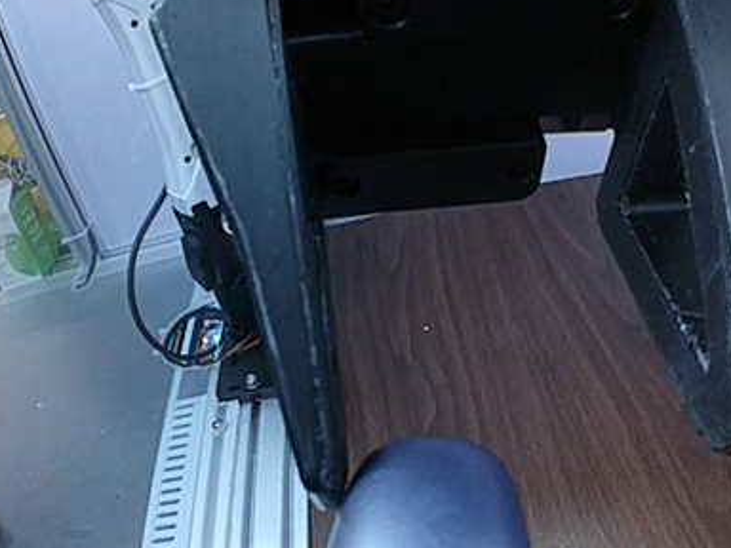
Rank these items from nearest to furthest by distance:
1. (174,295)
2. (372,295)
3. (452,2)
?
(452,2) < (372,295) < (174,295)

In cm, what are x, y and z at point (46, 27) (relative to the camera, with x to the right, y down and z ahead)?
(-35.3, -27.6, 62.4)

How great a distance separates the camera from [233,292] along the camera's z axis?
55.1 cm

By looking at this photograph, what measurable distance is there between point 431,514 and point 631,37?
93 millimetres

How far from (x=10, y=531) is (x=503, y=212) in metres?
0.57

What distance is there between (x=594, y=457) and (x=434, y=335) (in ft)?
0.59

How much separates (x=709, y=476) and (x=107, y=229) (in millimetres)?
709

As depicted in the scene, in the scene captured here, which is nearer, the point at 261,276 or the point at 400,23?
the point at 261,276

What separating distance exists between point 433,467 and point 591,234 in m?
0.57

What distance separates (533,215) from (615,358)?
8.72 inches

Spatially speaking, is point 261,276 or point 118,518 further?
point 118,518

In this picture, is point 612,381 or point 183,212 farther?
point 183,212

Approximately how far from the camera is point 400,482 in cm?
7.5

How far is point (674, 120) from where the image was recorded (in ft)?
0.35

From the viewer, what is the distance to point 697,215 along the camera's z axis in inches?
3.62

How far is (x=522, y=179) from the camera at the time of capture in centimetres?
14.2

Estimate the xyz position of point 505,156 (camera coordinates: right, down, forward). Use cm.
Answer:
(3.0, -2.5, 13.6)

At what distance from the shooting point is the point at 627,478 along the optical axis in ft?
1.26

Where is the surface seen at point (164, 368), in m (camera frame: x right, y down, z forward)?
(-0.189, 0.086, 0.584)

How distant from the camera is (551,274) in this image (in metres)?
0.57

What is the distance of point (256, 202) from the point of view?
3.31 inches

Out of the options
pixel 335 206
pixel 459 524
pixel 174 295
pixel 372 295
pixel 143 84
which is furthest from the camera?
pixel 174 295

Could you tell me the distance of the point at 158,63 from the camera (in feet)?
1.40
